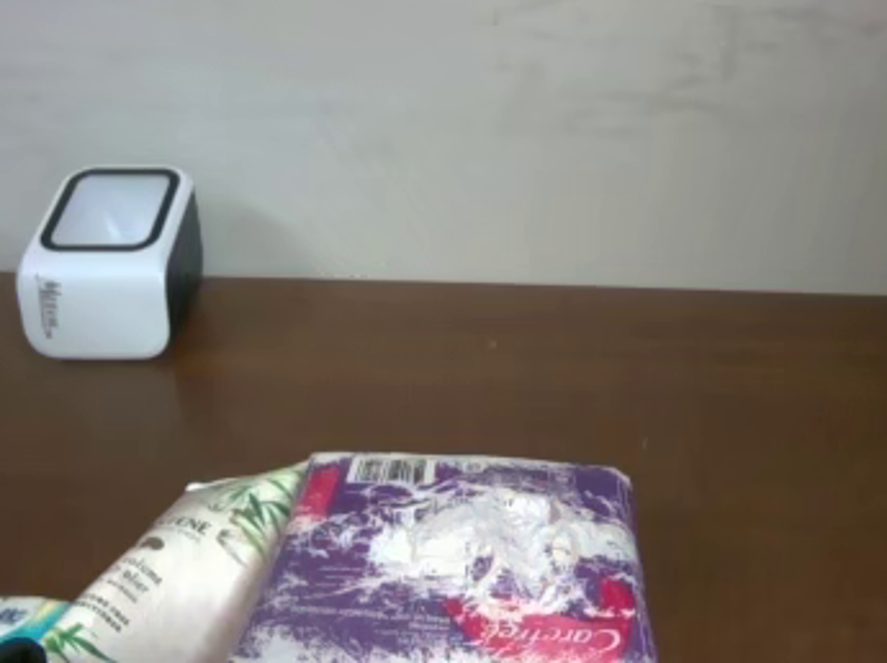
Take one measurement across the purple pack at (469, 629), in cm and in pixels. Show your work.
Actual span ≈ 12.1 cm
Endpoints: (250, 619), (650, 639)
Apparent span = √((650 - 250)² + (639 - 619)²) = 400 px
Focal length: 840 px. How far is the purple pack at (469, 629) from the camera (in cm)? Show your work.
Depth = focal length × actual span / apparent span = 840 × 12.1 / 400 = 25.4 cm
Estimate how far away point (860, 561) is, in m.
0.37
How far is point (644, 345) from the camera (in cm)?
54.9
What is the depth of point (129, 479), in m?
0.41
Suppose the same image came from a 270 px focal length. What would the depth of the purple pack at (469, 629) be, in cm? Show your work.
Depth = focal length × actual span / apparent span = 270 × 12.1 / 400 = 8.2 cm
